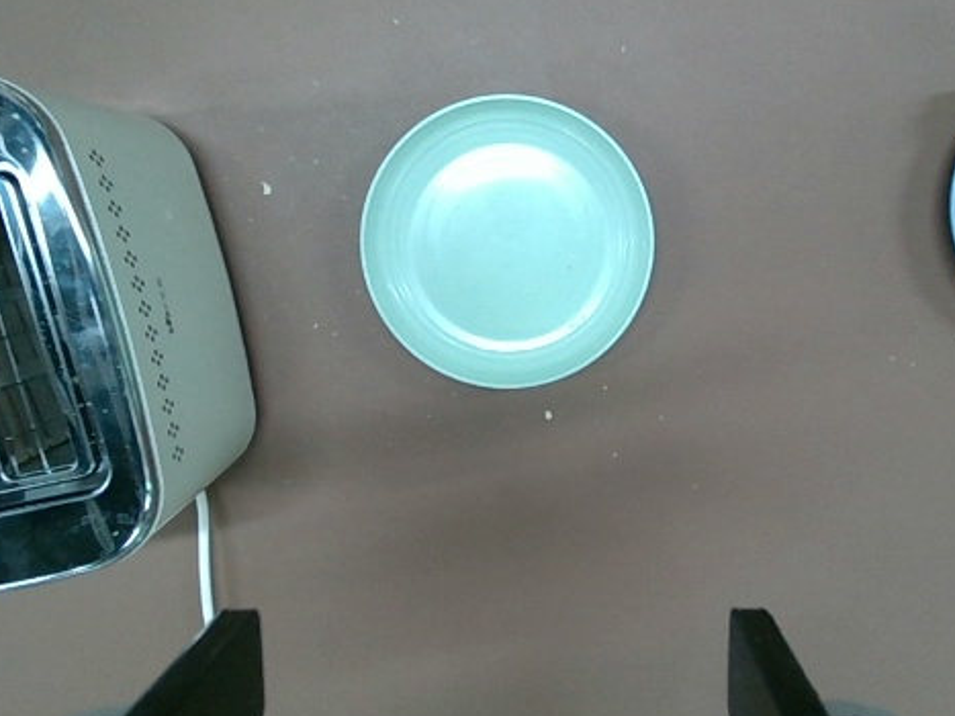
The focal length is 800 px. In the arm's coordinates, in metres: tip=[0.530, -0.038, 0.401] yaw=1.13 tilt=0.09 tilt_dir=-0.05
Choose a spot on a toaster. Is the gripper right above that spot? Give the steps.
Toaster: at (58, 254)
Spot straight below the gripper: (514, 318)
Gap right in the picture ≈ -0.211 m
Gap up in the picture ≈ 0.064 m
Picture right, in the arm's axes = (cos(yaw), sin(yaw)) = (cos(1.13), sin(1.13)) = (0.427, 0.904)
Picture up, in the arm's axes = (-sin(yaw), cos(yaw)) = (-0.904, 0.427)
Move = gap right × picture right + gap up × picture up = -0.211 × (0.427, 0.904) + 0.064 × (-0.904, 0.427) = (-0.148, -0.163) m
Target = tip + move = (0.530, -0.038) + (-0.148, -0.163) = (0.382, -0.201) m
Length of the move = √((-0.148)² + (-0.163)²) = 0.220 m
Lined up (within 0.02 m)? 0.220 ≥ 0.02, so no
